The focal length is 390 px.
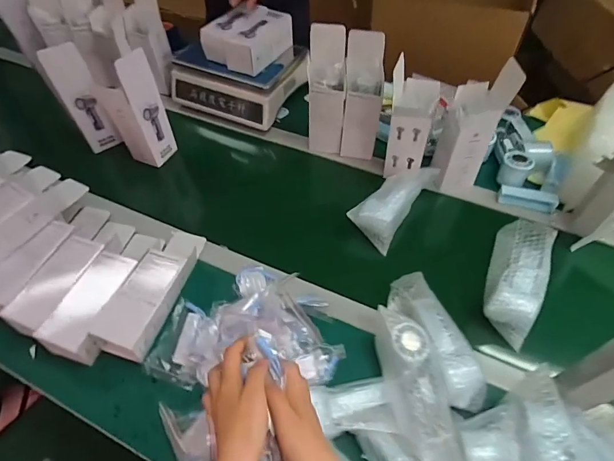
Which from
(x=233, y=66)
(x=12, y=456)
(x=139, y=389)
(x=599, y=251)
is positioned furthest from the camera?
(x=12, y=456)

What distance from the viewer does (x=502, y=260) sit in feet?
2.14

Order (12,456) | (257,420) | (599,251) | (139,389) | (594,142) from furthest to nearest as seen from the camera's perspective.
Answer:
(12,456) → (599,251) → (594,142) → (139,389) → (257,420)

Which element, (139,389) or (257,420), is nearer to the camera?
(257,420)

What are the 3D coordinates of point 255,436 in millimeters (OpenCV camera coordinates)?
(-45, 180, 337)

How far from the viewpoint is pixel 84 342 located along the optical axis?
55.8 centimetres

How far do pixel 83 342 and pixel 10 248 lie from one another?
0.732 feet

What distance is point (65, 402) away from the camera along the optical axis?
22.91 inches

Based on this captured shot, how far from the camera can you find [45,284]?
0.62 metres

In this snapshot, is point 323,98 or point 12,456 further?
point 12,456

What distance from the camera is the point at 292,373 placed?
15.91 inches

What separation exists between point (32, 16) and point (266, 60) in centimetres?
58.9

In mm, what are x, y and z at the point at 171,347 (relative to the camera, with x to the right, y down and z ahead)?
(-216, 187, 617)

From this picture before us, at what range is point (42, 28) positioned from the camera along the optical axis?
0.95m

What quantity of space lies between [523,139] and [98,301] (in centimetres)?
88.8

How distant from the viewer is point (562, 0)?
124.0cm

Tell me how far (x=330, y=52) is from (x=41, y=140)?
1.25 meters

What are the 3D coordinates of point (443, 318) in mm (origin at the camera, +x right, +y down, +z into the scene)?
(204, 131, 574)

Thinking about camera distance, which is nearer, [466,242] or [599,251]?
[599,251]

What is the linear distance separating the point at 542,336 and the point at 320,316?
59.2cm

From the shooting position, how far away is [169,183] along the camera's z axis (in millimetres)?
905

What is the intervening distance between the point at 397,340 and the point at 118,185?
0.84 m

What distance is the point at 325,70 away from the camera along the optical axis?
75.3cm
